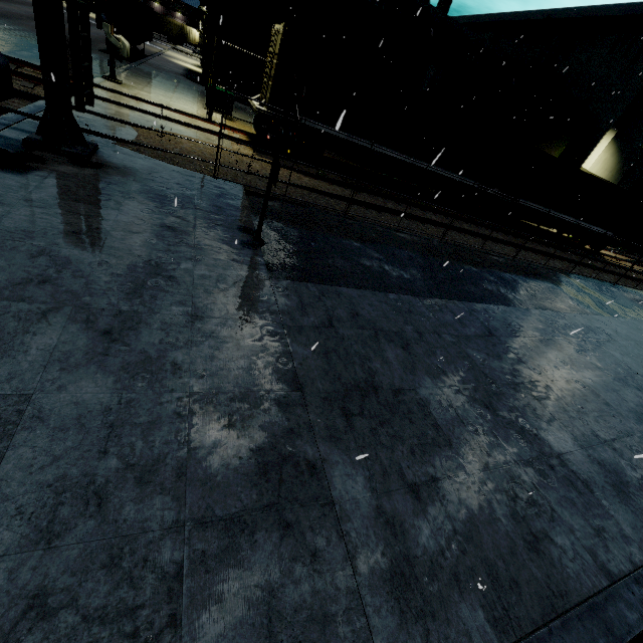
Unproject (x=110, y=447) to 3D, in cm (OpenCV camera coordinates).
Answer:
(-175, 104, 265)

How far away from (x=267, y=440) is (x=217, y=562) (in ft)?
3.46

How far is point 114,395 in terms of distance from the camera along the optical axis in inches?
119

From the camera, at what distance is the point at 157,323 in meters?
3.91

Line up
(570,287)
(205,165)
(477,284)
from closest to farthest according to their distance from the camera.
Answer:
1. (205,165)
2. (477,284)
3. (570,287)

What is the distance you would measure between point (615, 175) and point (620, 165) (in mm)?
886

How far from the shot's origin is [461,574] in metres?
2.79

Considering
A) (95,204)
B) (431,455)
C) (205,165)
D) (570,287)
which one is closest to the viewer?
(431,455)

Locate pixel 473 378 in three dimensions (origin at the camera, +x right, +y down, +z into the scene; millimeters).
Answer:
(2500, 932, 5281)

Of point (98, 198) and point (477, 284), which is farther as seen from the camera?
point (477, 284)

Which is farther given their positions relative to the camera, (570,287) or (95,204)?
(570,287)

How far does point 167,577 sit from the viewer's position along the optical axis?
2152 millimetres

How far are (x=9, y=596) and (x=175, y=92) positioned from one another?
22.0 metres

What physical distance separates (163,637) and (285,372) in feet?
8.10

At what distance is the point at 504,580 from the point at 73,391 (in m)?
4.24

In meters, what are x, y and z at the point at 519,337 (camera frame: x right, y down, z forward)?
(4.47, 0.35, 7.24)

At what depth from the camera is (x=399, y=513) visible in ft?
9.95

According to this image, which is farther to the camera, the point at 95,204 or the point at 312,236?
the point at 312,236

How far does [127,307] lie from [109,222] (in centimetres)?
229

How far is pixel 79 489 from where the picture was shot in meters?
2.37

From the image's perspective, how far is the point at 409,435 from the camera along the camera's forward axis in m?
3.84

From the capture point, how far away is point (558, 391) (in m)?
5.88

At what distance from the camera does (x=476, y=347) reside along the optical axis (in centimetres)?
617
